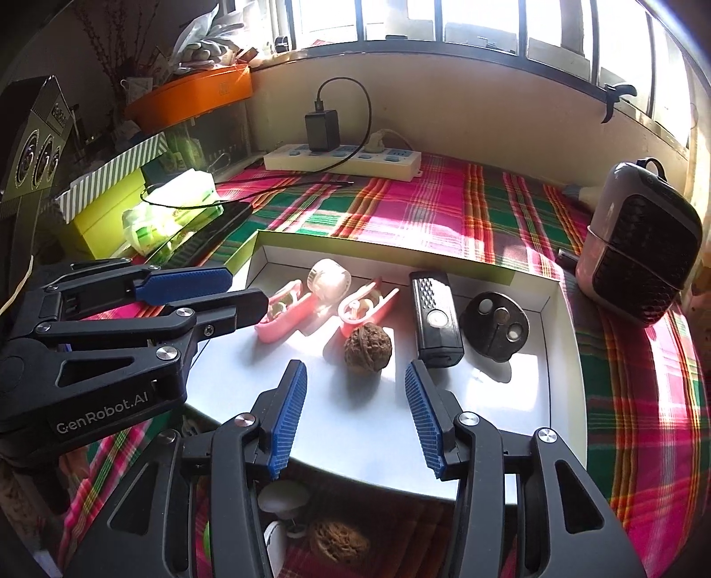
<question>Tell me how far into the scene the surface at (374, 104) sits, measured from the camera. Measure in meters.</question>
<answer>Approx. 0.400 metres.</answer>
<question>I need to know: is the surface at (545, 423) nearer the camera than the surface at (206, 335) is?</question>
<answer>No.</answer>
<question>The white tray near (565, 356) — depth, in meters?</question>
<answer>Approx. 0.129 metres.</answer>
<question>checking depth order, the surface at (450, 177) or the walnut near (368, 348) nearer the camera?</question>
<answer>The walnut near (368, 348).</answer>
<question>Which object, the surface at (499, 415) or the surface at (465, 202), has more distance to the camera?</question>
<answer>The surface at (465, 202).</answer>
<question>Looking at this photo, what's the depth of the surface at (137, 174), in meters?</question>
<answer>Approx. 0.303 metres.</answer>
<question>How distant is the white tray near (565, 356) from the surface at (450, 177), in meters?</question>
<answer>Approx. 0.316 metres.</answer>
